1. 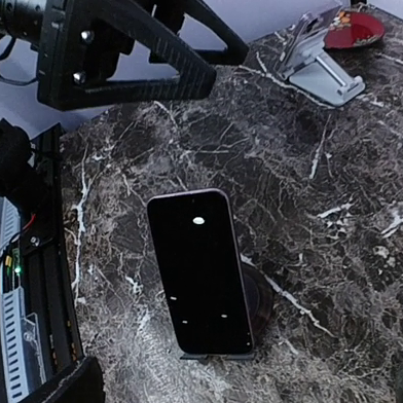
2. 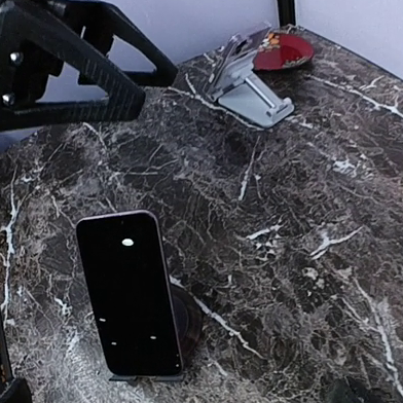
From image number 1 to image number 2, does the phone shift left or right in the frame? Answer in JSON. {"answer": "left"}
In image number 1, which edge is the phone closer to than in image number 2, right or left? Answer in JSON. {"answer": "right"}
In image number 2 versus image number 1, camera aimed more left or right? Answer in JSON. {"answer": "right"}
